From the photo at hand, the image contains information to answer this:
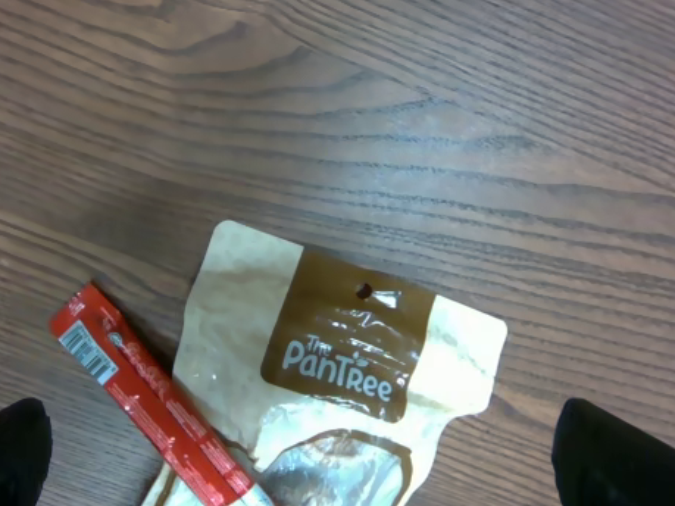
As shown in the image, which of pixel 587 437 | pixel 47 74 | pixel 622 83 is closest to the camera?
pixel 587 437

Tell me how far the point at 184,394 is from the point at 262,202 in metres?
0.10

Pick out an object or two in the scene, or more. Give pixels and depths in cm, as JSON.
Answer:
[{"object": "brown-and-cream pouch", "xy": [353, 358], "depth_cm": 22.2}, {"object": "red stick pack", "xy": [153, 396], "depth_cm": 21.8}]

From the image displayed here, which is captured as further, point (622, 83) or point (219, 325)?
point (622, 83)

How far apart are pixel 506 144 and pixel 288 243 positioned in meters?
0.12

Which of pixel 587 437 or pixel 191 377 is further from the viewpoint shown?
pixel 191 377

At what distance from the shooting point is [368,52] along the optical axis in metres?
0.22

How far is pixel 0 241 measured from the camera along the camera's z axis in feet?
0.71

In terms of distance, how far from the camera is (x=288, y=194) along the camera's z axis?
0.753 ft

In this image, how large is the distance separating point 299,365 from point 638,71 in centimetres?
21.2

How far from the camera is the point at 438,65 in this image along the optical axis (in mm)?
228

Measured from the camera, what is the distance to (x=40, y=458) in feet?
0.29

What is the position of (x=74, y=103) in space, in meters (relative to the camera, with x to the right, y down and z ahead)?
(-0.123, -0.070, 0.212)

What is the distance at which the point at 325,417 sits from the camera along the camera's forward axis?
0.22 metres

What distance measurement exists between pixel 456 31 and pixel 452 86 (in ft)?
0.08

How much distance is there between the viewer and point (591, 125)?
241mm

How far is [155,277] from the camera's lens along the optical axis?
22.8 centimetres

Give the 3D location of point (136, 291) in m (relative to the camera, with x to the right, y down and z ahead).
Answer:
(-0.100, 0.019, 0.228)
